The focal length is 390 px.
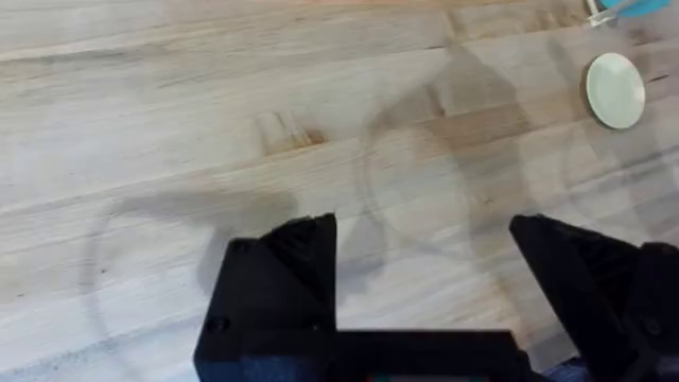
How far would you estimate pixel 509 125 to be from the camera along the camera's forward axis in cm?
52.4

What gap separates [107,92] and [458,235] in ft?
1.390

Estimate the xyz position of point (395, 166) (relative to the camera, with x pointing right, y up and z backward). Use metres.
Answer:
(0.071, 0.035, -0.469)

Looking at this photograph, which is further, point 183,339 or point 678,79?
point 678,79

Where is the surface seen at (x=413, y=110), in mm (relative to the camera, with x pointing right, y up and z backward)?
(96, 105, -482)

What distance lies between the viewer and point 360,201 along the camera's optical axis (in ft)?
1.484

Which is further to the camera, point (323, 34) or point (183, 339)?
point (323, 34)

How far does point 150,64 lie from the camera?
15.58 inches

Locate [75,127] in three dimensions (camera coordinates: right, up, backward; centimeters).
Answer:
(-25.1, 6.5, -37.2)

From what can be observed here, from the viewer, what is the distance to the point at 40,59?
14.45 inches

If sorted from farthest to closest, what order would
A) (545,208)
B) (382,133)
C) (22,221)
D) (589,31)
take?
(589,31) → (545,208) → (382,133) → (22,221)

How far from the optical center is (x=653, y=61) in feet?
2.026

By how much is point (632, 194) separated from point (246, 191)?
569mm

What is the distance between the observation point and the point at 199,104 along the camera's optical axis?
1.336ft

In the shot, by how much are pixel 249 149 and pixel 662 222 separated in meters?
0.630

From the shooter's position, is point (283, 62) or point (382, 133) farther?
point (382, 133)

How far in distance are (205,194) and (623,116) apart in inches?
23.76

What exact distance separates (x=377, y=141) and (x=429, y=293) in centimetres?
19.5

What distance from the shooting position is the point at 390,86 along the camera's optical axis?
475 mm

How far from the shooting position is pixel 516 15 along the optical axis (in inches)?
21.32

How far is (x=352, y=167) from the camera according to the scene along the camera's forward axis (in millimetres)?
453

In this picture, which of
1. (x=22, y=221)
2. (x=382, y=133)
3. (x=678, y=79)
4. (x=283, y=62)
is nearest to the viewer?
(x=22, y=221)

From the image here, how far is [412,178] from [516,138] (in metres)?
0.170
